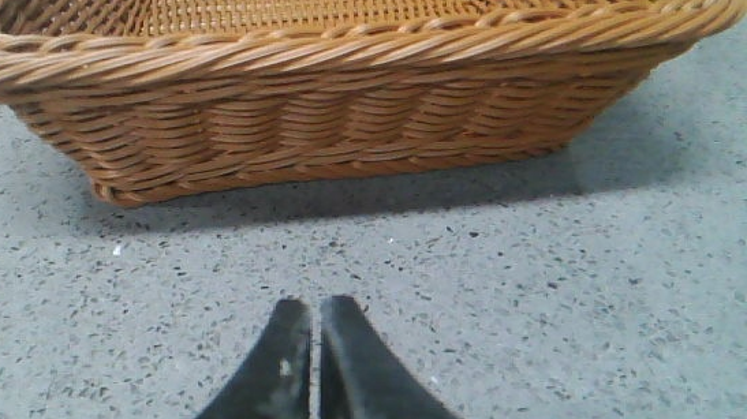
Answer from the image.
The brown basket at (202, 37) lies roughly 4.0in from the fingertips.
